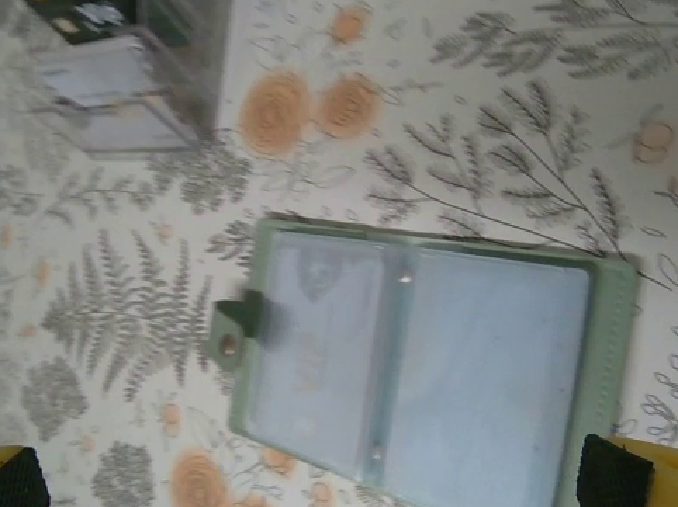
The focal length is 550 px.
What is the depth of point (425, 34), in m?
0.225
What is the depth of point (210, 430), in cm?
27.8
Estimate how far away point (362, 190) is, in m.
0.238
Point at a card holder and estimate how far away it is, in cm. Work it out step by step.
Location: (439, 371)
Endpoints: (214, 356), (614, 419)
Apparent size = √((614 − 214)² + (419 − 356)²) = 405 px
Real size ≈ 15.6 cm
Distance from the camera = focal length × real size / apparent size = 550 × 15.6 / 405 = 21.2 cm
